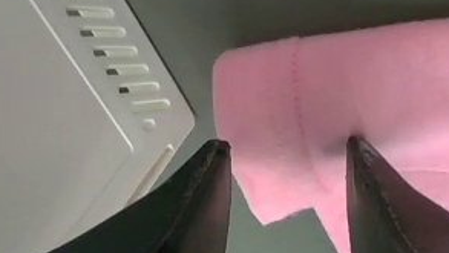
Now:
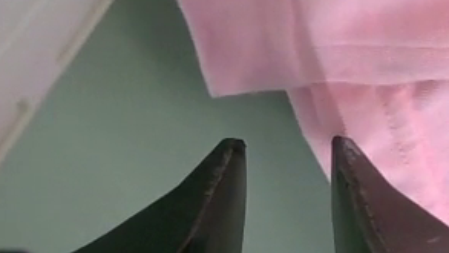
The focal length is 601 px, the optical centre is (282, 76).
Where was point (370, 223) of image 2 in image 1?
on the gripper
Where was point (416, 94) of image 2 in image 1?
hidden
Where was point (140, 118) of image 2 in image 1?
hidden
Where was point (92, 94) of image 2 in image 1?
hidden
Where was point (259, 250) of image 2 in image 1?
out of view
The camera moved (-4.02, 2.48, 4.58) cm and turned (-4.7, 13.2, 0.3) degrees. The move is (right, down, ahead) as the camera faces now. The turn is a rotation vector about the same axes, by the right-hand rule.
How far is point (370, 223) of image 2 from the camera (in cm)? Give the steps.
Same point in image 1: it moves with the camera, so can't triangulate
Depth by eye ≈ 9.1 cm
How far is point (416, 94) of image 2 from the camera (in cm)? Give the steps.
Same point in image 1: hidden, so can't triangulate
Depth by eye ≈ 13.4 cm
